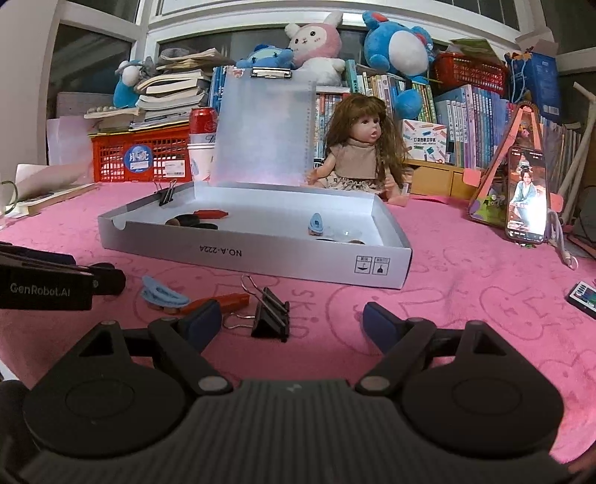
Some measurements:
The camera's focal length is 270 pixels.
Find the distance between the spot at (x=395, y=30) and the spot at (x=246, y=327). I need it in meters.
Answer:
0.77 m
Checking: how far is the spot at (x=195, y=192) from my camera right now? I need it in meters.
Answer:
0.45 m
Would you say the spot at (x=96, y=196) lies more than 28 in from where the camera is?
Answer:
nope
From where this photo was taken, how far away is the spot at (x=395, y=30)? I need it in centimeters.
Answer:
54 cm
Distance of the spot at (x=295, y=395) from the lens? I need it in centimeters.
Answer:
5 cm
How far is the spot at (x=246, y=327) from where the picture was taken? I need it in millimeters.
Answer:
161 mm
